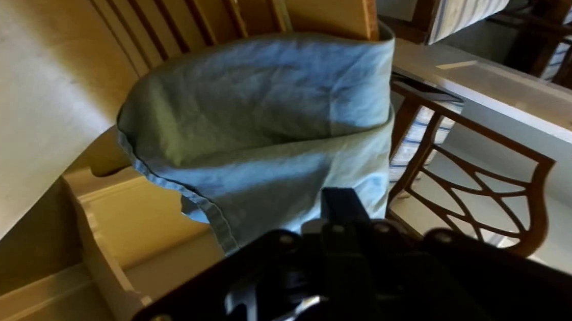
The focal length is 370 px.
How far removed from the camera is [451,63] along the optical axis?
1.843m

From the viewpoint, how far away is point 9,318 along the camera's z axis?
101.4 centimetres

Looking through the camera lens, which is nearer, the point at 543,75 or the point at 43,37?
the point at 43,37

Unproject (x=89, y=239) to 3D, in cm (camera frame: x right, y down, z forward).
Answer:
(-53.8, 21.7, 100.6)

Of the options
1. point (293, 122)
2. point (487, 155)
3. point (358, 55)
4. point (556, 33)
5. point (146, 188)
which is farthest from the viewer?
point (556, 33)

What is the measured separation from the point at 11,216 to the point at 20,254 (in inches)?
24.79

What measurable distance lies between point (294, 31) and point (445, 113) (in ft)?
3.815

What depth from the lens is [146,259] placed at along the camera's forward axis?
1.214m

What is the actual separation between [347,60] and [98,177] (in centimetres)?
97.3

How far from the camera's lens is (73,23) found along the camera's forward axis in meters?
0.450

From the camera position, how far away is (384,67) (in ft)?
0.735

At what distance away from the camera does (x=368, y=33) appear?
214 millimetres

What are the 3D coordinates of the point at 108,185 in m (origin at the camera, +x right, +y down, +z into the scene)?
(-0.478, 0.069, 0.989)

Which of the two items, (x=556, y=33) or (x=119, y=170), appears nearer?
(x=119, y=170)

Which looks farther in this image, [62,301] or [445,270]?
[62,301]

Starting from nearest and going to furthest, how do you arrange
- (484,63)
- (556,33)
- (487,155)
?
1. (487,155)
2. (484,63)
3. (556,33)

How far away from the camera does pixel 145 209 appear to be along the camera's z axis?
1.106m

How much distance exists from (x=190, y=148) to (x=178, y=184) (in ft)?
0.102

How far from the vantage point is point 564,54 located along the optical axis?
2.474m

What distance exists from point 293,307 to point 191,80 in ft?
0.580

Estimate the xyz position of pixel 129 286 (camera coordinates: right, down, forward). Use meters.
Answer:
(-0.362, 0.292, 0.851)

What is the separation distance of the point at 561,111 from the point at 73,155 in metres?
1.654

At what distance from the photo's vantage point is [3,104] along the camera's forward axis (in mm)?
447
